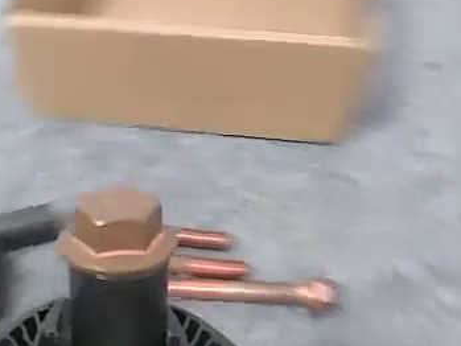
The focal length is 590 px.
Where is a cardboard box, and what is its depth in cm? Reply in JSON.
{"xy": [196, 13], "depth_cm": 42.0}
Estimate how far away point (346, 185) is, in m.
0.32
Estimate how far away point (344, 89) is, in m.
0.30
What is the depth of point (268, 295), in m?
0.27
